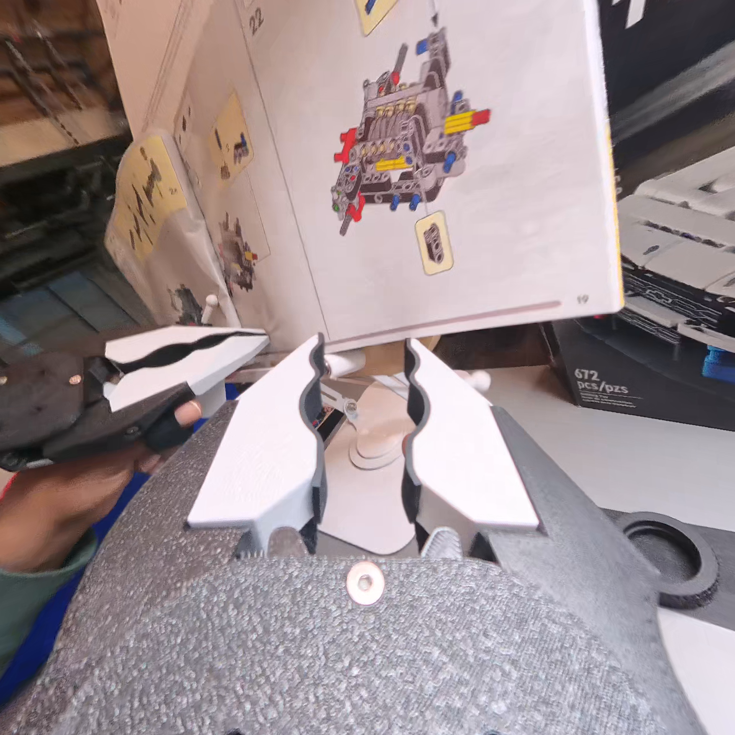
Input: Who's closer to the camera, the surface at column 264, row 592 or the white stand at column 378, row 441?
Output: surface at column 264, row 592
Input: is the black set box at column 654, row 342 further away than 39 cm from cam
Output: no
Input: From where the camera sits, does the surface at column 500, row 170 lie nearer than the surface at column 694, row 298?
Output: yes
